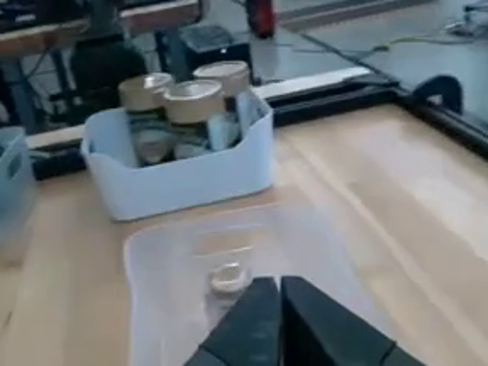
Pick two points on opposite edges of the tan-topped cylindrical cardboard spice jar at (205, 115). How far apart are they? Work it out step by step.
Real size ≈ 6.1 cm
Opposite edges: (170, 123), (227, 111)
Size in the image = √((227 − 170)² + (123 − 111)²) = 58 px
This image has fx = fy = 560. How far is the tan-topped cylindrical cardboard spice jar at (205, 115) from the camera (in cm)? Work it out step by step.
Depth = focal length × real size / size in the image = 560 × 6.1 / 58 = 58.9 cm
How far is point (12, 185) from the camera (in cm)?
59.3
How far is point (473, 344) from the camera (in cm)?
35.8
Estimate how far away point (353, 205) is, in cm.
53.5
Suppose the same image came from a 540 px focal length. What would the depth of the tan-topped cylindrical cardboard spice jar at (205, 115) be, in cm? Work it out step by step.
Depth = focal length × real size / size in the image = 540 × 6.1 / 58 = 56.8 cm
